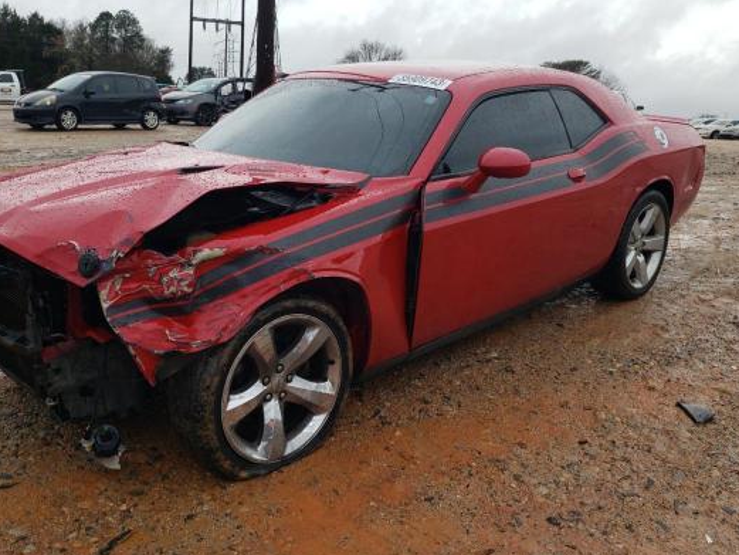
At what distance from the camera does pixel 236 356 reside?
93.6 inches

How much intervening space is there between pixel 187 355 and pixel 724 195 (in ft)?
30.0

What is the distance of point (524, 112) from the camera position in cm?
367

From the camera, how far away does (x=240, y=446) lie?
8.25 ft

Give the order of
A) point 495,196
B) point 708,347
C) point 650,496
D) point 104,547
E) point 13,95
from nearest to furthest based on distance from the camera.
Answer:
point 104,547, point 650,496, point 495,196, point 708,347, point 13,95

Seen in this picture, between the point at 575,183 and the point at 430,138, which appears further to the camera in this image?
the point at 575,183

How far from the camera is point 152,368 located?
2179 mm

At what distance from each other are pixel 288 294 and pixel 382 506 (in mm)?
854

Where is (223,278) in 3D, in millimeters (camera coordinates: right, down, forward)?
(-497, 5, 2287)

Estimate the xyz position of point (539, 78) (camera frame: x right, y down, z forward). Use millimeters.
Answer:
(964, -1128, 3895)

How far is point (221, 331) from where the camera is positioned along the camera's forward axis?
222cm

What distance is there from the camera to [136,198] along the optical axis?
7.84ft

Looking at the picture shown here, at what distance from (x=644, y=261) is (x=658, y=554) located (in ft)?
9.23

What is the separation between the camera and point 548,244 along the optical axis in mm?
3668

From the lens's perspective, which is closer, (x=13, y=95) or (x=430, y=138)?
(x=430, y=138)

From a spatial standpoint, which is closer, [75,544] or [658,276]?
[75,544]

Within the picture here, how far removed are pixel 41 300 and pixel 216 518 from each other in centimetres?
97

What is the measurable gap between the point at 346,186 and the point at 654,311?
2.80 meters

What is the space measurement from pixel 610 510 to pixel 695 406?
1051 millimetres

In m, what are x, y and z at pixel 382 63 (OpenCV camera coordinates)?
(0.07, -1.25, 3.95)

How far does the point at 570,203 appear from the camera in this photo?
148 inches

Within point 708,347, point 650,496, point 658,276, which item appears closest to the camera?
point 650,496

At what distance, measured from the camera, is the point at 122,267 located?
85.1 inches
